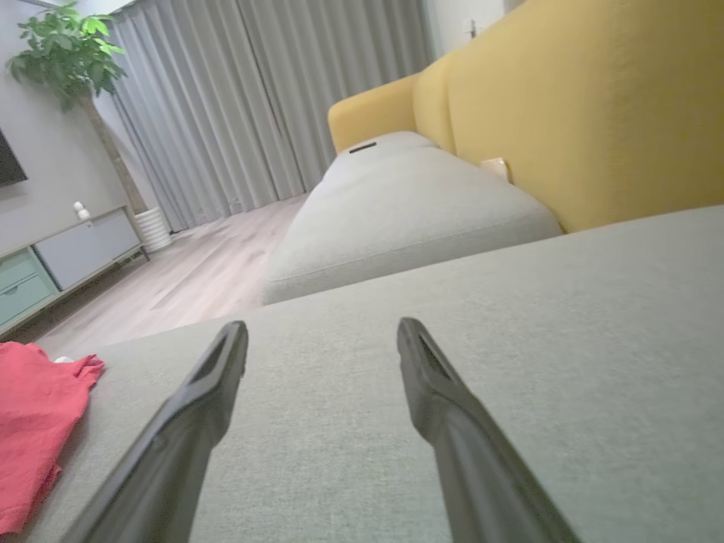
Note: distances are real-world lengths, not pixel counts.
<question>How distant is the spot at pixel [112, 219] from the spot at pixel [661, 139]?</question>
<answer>approx. 314.7 cm</answer>
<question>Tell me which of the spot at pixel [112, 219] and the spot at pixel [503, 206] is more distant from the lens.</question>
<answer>the spot at pixel [112, 219]</answer>
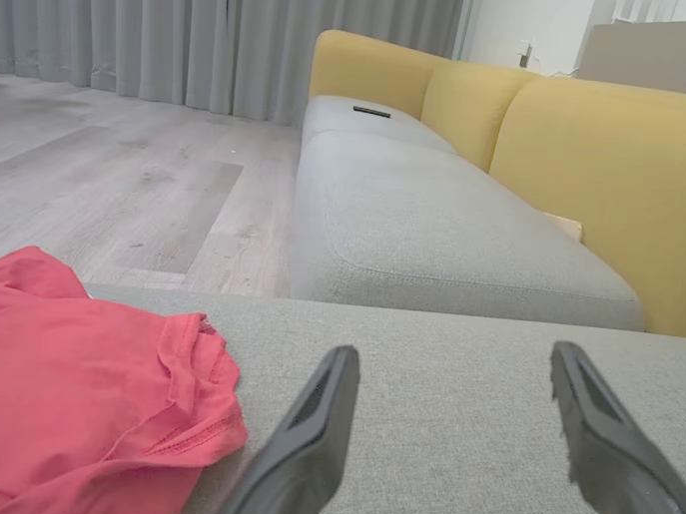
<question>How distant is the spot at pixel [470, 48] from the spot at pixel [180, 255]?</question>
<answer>approx. 254.3 cm</answer>
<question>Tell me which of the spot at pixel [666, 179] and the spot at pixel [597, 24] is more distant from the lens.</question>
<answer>the spot at pixel [597, 24]</answer>
